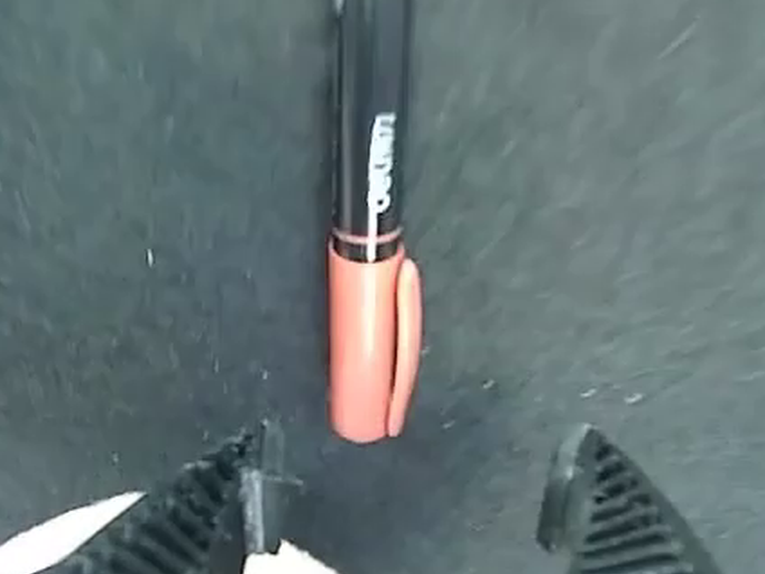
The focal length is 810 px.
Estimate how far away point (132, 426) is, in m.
0.18
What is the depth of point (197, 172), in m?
0.14
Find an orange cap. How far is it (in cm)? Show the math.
Pixel: (374, 298)
Edge pixels: (331, 345), (420, 343)
Size in pixels = √((420 - 331)² + (345 - 343)²) = 89 px
True size ≈ 1.7 cm
Depth = focal length × true size / size in pixels = 810 × 1.7 / 89 = 15.5 cm
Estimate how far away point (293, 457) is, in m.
0.18
